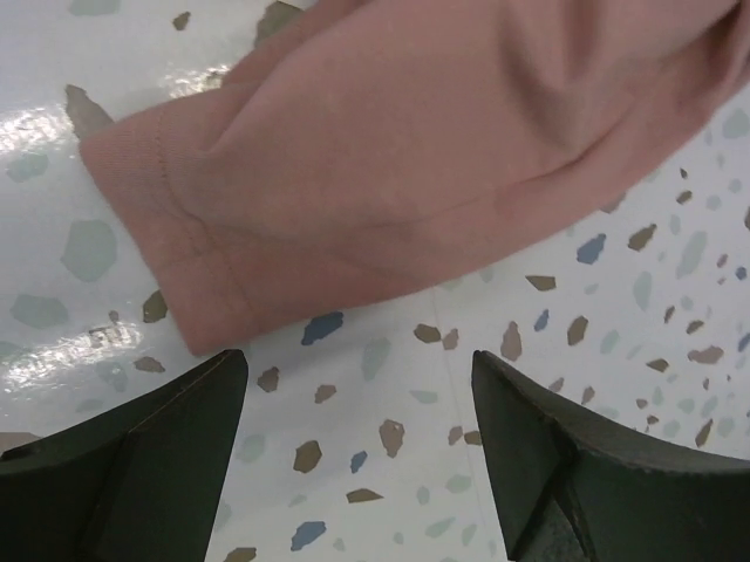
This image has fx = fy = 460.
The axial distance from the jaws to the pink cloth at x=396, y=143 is 4.3 cm.
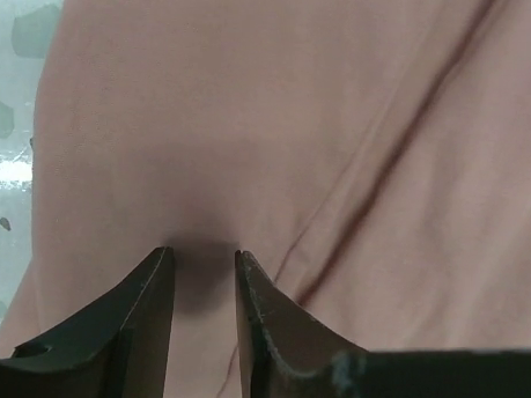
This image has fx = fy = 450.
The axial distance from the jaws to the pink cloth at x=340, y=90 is 4.2 cm.
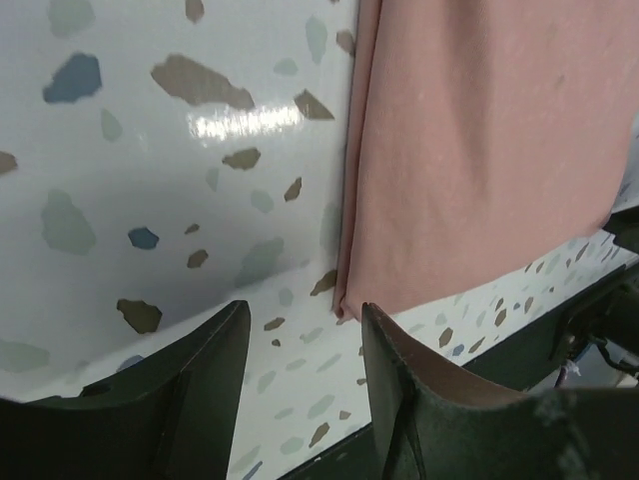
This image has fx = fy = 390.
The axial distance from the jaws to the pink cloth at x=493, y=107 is 6.7 cm.
